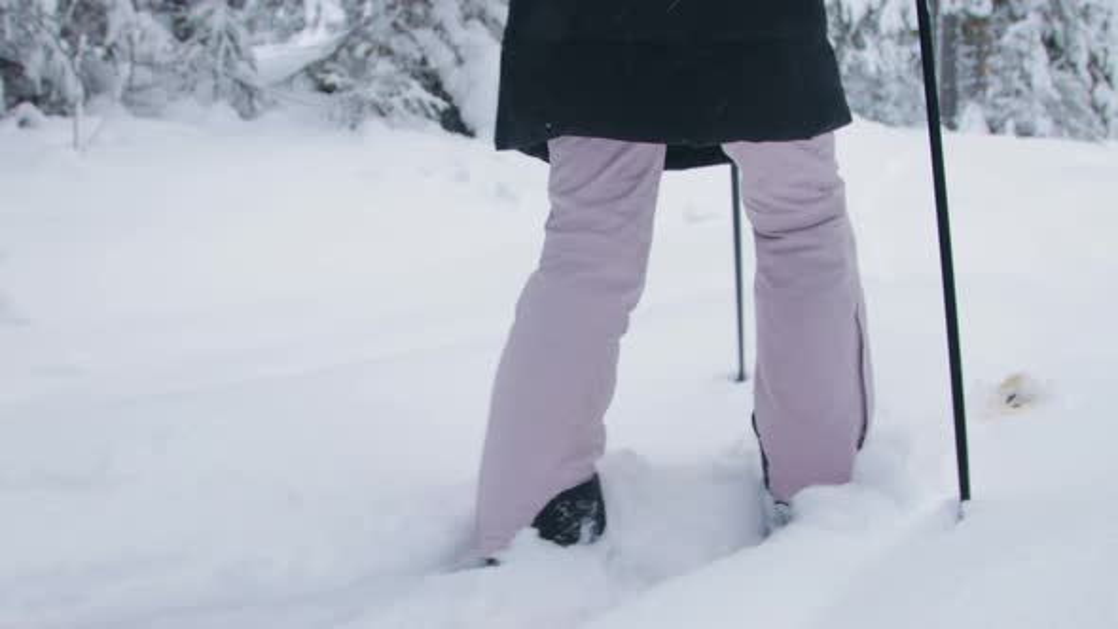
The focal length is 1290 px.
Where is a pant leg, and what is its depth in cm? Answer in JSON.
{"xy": [569, 334], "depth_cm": 185.4}
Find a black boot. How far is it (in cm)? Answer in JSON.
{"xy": [575, 516], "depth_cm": 188.2}
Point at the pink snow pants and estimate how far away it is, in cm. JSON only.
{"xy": [614, 283], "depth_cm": 187.0}
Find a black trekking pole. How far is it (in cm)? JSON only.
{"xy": [738, 269], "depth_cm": 249.2}
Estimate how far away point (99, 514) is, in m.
2.10
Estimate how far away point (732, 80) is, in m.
1.73
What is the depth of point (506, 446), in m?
1.87
